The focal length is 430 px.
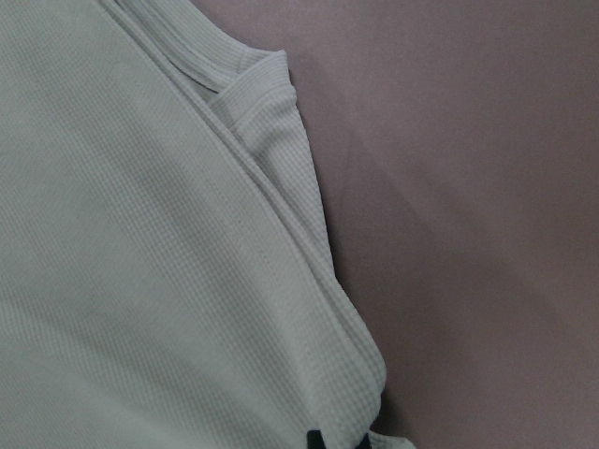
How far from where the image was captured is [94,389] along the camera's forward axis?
0.195 meters

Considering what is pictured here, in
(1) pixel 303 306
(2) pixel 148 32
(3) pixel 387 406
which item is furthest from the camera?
(2) pixel 148 32

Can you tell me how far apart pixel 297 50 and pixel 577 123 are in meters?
0.126

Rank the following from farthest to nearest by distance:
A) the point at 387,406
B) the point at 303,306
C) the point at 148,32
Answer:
the point at 148,32 → the point at 387,406 → the point at 303,306

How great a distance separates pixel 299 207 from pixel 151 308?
8.0cm

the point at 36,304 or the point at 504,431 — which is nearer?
the point at 504,431

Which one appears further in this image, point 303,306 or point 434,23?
point 434,23

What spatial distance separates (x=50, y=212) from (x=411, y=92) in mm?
182

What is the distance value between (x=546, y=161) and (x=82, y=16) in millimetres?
228

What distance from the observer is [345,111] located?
7.76 inches

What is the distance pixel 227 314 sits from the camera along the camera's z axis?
0.595 feet

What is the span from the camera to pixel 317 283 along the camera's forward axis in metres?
0.166

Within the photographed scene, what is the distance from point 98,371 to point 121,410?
20 millimetres

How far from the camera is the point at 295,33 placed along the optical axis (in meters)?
0.202

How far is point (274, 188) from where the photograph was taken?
0.190 metres

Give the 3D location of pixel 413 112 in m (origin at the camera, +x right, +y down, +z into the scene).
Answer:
(0.050, -0.049, 0.192)

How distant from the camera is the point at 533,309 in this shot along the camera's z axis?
0.182 m

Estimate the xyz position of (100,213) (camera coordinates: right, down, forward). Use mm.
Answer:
(-94, -4, 204)

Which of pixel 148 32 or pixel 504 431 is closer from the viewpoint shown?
pixel 504 431

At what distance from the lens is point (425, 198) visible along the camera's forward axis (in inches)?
7.49

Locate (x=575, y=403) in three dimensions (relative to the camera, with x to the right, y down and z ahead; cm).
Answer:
(11.3, 7.5, 17.8)

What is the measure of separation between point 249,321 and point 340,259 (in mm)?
49

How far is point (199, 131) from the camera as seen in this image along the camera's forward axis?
0.198 metres
